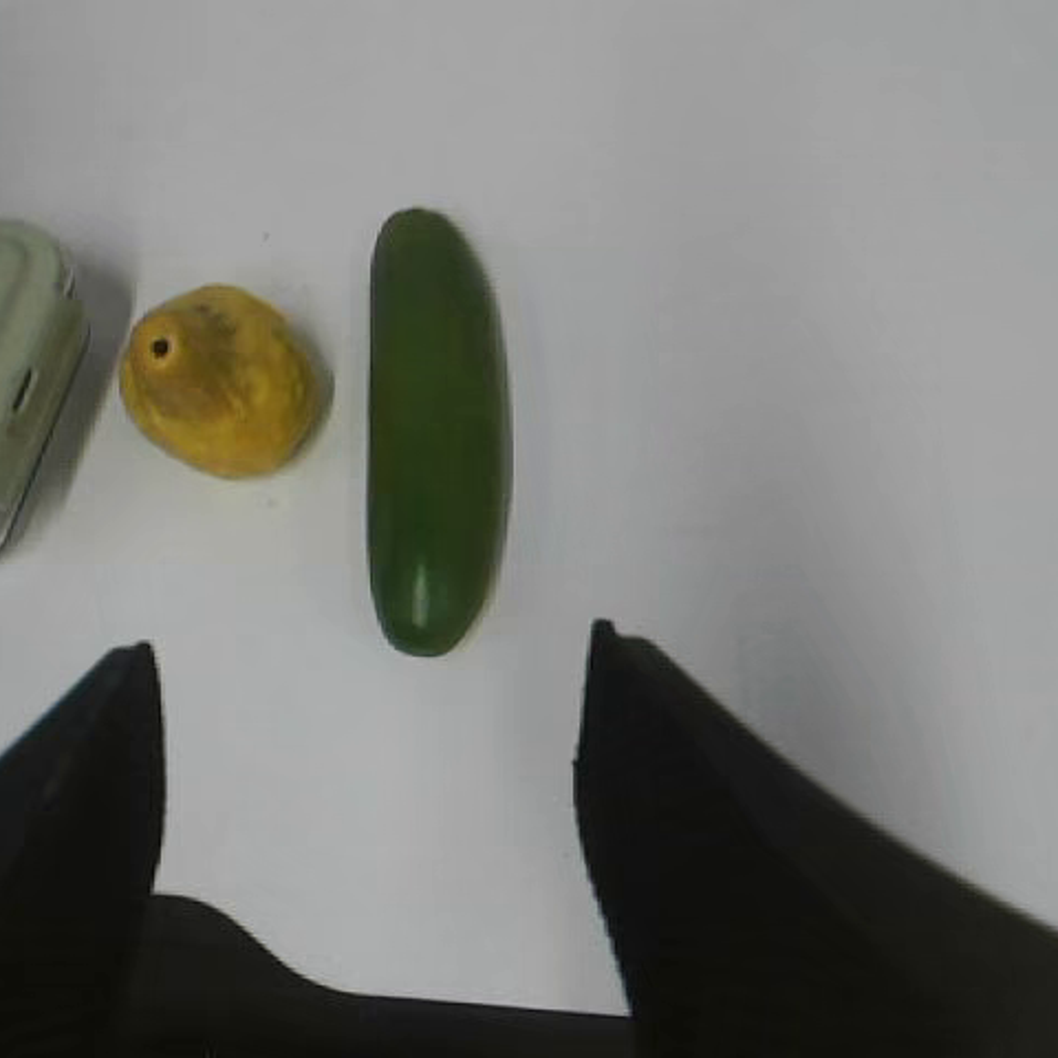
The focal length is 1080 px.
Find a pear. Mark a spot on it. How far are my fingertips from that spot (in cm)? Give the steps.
Where the fingertips would meet: pixel (371, 715), depth ≈ 12.1 cm
Pear: pixel (223, 380), depth ≈ 36.9 cm
Forward = object depth - fingertip depth = 36.9 - 12.1 = 24.8 cm
Right of the fingertips ≈ -5.3 cm
Down from the fingertips ≈ -6.3 cm
Total distance = √(forward² + right² + down²) = √(24.8² + (-5.3)² + (-6.3)²) = 26.1 cm
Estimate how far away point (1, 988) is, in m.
0.07
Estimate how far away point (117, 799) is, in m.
0.10
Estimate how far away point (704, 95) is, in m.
0.46
